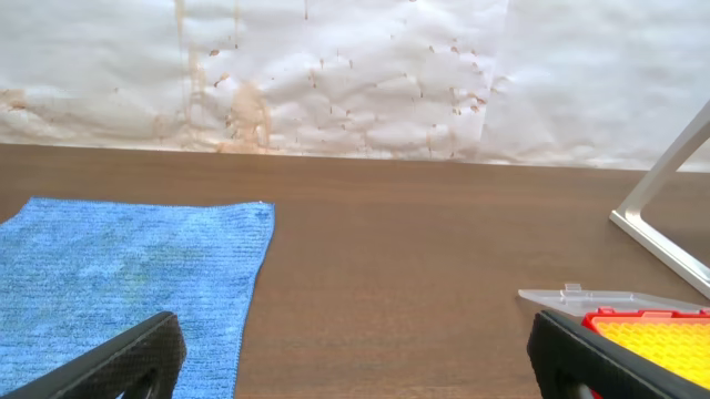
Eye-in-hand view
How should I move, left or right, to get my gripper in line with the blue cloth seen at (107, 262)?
Left.
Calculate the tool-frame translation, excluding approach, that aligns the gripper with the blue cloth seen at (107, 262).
Left by 0.252 m / down by 0.137 m.
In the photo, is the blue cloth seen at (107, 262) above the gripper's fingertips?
Yes.
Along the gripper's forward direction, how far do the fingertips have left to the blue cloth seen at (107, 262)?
0.202 m.
